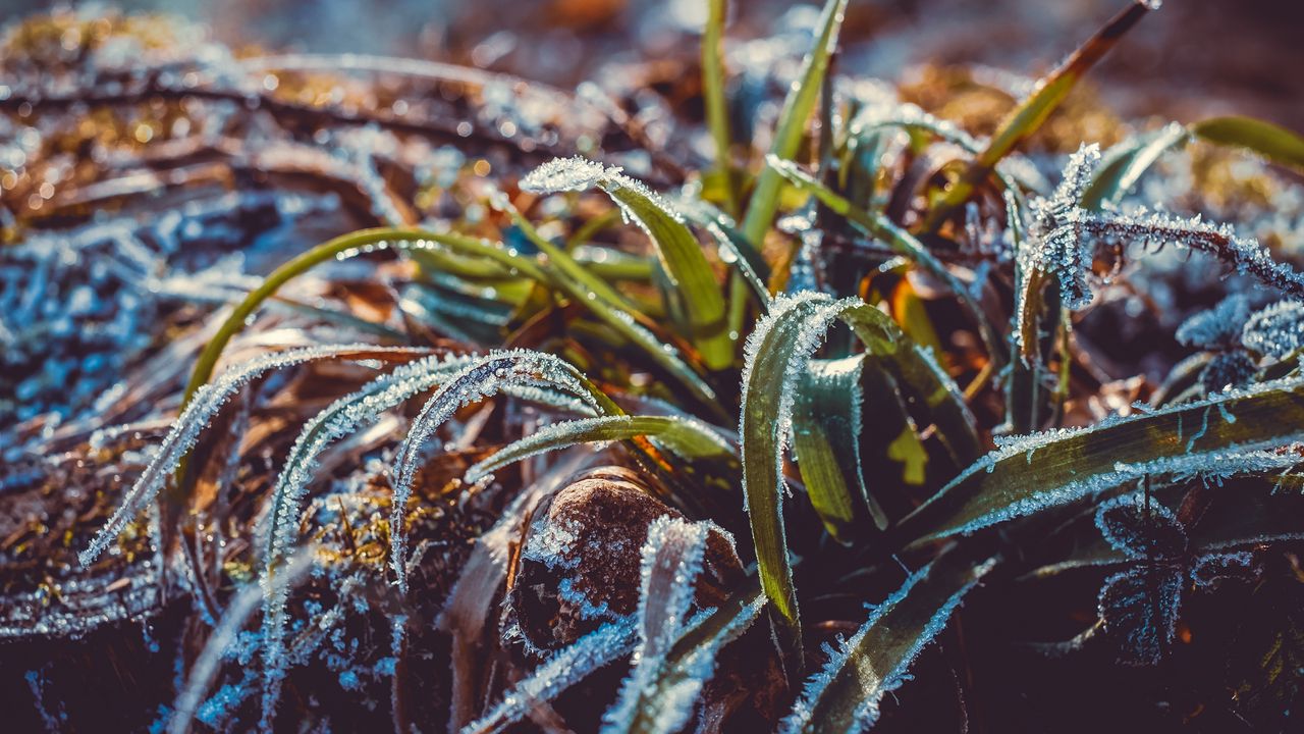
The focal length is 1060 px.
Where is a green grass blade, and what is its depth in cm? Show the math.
Position in the image: (777, 404)
Opposite edges: (791, 668), (864, 302)
Apparent size = sqrt((864 - 791)^2 + (668 - 302)^2) = 373 px
Actual size ≈ 5.5 cm
Depth = focal length * actual size / apparent size = 1060 * 5.5 / 373 = 15.6 cm
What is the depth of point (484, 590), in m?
0.175
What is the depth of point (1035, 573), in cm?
17.5
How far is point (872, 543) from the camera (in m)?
0.180
